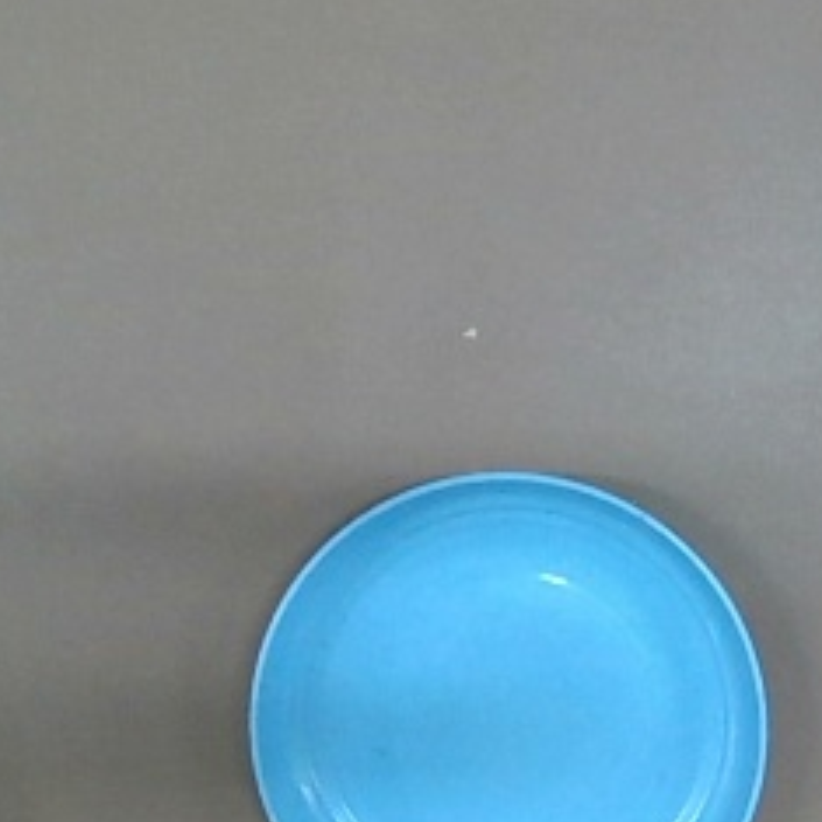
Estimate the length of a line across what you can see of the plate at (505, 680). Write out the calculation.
Real size ~ 19.6 cm
Opposite edges: (253, 725), (764, 725)
Size in pixels = 764 - 253 = 511 px
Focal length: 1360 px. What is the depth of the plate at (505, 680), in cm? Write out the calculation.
Depth = focal length * real size / size in pixels = 1360 * 19.6 / 511 = 52.2 cm
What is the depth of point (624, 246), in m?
0.52
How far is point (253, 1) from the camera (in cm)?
51.4
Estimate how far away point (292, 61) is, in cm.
51.6
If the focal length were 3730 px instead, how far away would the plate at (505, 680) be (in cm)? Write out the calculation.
Depth = focal length * real size / size in pixels = 3730 * 19.6 / 511 = 143.1 cm
